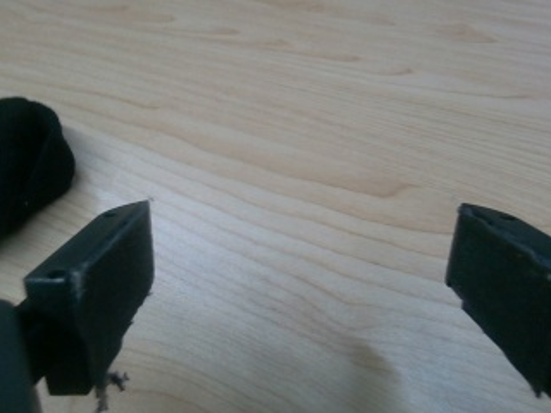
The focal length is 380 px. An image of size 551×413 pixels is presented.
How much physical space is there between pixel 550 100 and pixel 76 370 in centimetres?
26.0

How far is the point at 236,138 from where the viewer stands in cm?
18.6

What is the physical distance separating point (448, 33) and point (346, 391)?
0.826 ft

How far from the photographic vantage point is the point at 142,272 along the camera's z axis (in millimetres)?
90

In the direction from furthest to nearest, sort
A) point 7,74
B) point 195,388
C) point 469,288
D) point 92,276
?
point 7,74 > point 195,388 > point 469,288 > point 92,276

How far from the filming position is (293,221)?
0.510ft

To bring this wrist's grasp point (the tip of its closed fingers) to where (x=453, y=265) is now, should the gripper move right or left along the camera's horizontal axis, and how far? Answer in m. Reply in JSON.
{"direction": "right", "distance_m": 0.040}

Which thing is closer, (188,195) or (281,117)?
(188,195)

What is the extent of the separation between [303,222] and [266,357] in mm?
56

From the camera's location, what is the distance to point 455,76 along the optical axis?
22.9 centimetres

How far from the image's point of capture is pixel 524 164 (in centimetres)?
18.3

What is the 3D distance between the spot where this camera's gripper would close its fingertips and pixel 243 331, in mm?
41

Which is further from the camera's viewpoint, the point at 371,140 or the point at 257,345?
the point at 371,140

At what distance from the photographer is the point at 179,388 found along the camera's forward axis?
114 millimetres

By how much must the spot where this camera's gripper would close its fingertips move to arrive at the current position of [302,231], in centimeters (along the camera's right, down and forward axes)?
(0.6, 0.4, 4.0)

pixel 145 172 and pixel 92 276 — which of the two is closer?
pixel 92 276

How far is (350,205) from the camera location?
0.531 feet

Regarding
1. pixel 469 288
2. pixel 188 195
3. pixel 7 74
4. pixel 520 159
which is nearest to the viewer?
pixel 469 288

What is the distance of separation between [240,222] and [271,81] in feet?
0.34

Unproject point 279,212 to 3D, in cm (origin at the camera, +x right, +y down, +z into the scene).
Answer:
(0.2, 0.3, 15.8)

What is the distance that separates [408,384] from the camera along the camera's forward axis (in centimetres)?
11.7

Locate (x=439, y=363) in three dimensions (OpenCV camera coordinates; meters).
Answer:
(0.053, 0.051, 0.122)

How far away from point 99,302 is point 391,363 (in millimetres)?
93

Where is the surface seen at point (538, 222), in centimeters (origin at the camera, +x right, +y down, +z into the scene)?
(11.0, 0.7, 16.0)

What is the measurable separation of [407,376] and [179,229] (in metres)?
0.10

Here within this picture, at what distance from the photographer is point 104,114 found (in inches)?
7.67

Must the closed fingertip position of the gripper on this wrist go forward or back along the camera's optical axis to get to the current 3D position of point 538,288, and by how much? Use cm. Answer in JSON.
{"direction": "back", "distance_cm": 4.3}
